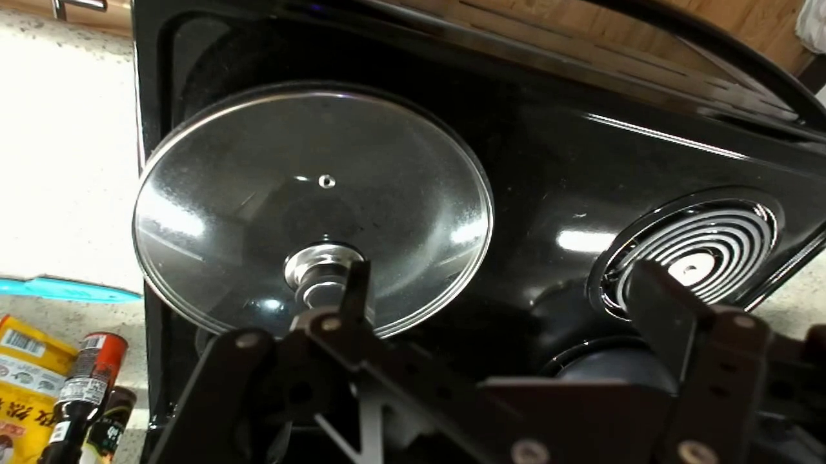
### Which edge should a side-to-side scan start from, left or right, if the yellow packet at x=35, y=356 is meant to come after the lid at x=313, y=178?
right

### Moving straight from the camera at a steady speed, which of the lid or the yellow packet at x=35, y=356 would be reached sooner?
the lid

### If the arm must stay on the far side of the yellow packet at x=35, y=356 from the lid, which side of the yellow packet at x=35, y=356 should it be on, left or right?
left

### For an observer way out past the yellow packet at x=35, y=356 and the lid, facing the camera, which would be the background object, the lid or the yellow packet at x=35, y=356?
the lid

